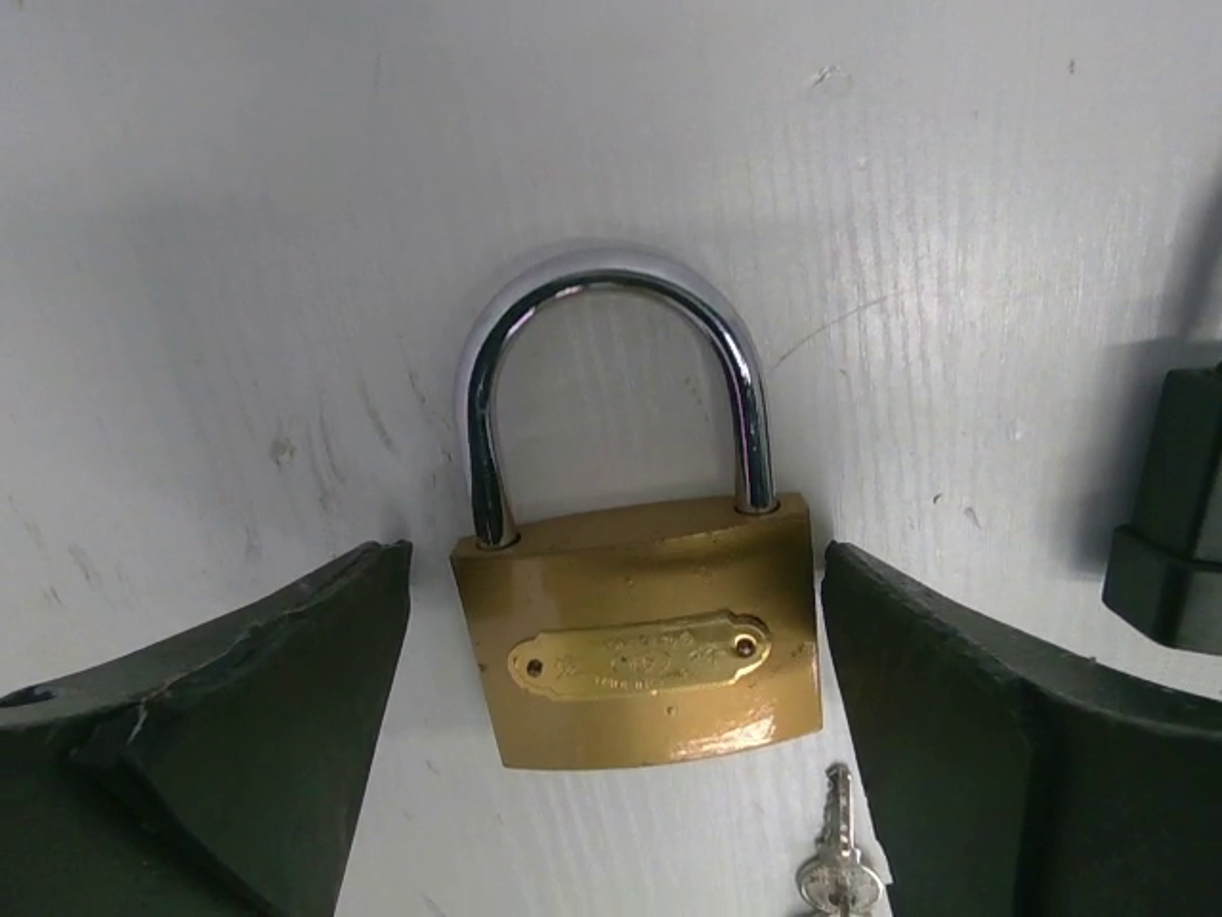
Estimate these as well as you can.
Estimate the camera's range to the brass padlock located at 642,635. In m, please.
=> approximately 0.138 m
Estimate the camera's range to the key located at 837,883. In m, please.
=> approximately 0.182 m
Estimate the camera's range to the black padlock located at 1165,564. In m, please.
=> approximately 0.129 m
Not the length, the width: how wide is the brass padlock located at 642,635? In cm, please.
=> approximately 6.1 cm
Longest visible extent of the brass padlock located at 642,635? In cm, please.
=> approximately 9.9 cm
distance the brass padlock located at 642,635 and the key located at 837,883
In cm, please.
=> approximately 9.7 cm
